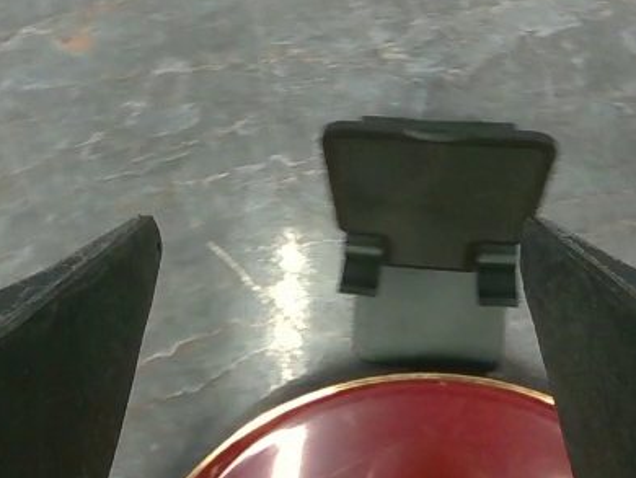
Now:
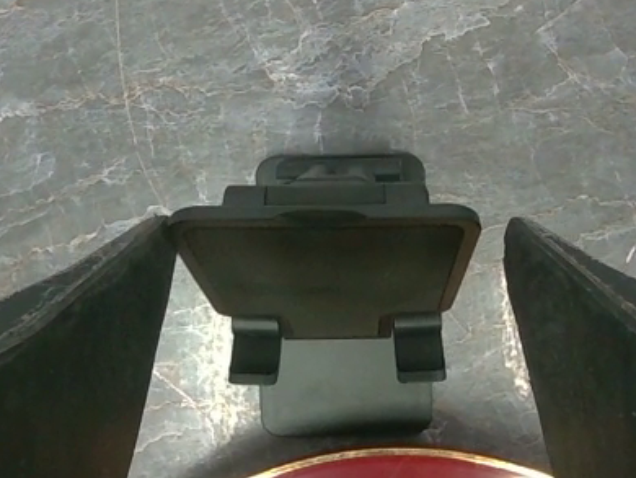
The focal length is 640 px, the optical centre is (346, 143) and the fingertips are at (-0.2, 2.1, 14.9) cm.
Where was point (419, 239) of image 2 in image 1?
[509, 161]
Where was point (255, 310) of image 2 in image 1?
[367, 227]
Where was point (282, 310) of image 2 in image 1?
[389, 228]
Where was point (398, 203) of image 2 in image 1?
[493, 131]
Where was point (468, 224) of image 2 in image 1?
[546, 150]
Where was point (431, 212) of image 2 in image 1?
[518, 138]
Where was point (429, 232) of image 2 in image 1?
[517, 154]
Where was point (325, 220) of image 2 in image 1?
[437, 138]
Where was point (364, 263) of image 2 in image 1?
[461, 181]
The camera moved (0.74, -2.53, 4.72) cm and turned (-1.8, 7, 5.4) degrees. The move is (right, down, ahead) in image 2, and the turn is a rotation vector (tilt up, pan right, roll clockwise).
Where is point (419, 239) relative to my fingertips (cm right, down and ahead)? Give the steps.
In image 1: (509, 161)
Lens distortion: small
Corrected for the turn = (509, 161) rotated by (1.8, -7, -5.4) degrees = (428, 129)
Shift in y = 129 - 239 = -110 px
Pixels from centre = 129 - 143 = -14 px
Depth = (focal length * move down - pixels from centre * move ahead) / shift = (640 * (-2.53) - (-14) * 4.72) / (-110) = (-1619.2 - (-66.08)) / (-110) = -1553.12 / (-110) = 14.1 cm
Right of the camera = (x - centre x) * depth / focal length = (419 - 346) * 14.1 / 640 = 1.6 cm
Down from the camera = (y - centre y) * depth / focal length = (239 - 143) * 14.1 / 640 = 2.1 cm
Offset = (right, down, depth) - fingertips = (1.6, 2.1, 14.1) - (-0.2, 2.1, 14.9) = (1.8, 0.0, -0.8) cm
Between the fingers? yes
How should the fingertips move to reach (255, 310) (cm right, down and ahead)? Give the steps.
In image 1: (367, 227)
Lens distortion: small
Corrected for the turn = (367, 227) rotated by (1.8, -7, -5.4) degrees = (296, 208)
Shift in y = 208 - 310 = -102 px
Pixels from centre = 208 - 143 = 65 px
Depth = (focal length * move down - pixels from centre * move ahead) / shift = (640 * (-2.53) - 65 * 4.72) / (-102) = (-1619.2 - 306.8) / (-102) = -1926 / (-102) = 18.9 cm
Right of the camera = (x - centre x) * depth / focal length = (255 - 346) * 18.9 / 640 = -2.7 cm
Down from the camera = (y - centre y) * depth / focal length = (310 - 143) * 18.9 / 640 = 4.9 cm
Offset = (right, down, depth) - fingertips = (-2.7, 4.9, 18.9) - (-0.2, 2.1, 14.9) = (-2.5, 2.8, 4.0) cm
Between the fingers? no
